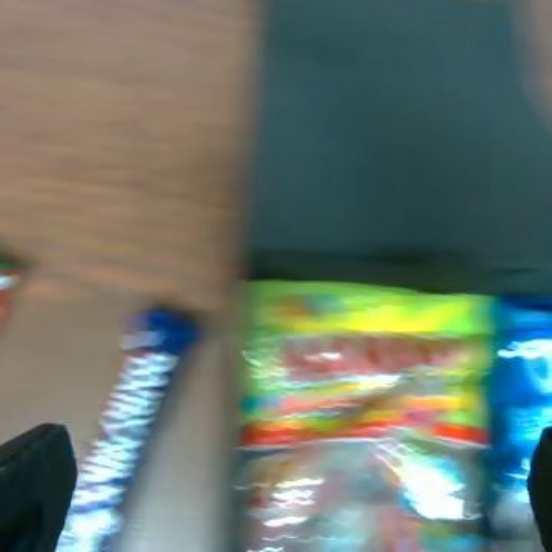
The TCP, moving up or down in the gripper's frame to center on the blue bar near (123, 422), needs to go 3.7 inches down.
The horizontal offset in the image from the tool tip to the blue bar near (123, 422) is 3.3 inches left.
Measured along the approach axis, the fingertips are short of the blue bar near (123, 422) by 4.4 inches.
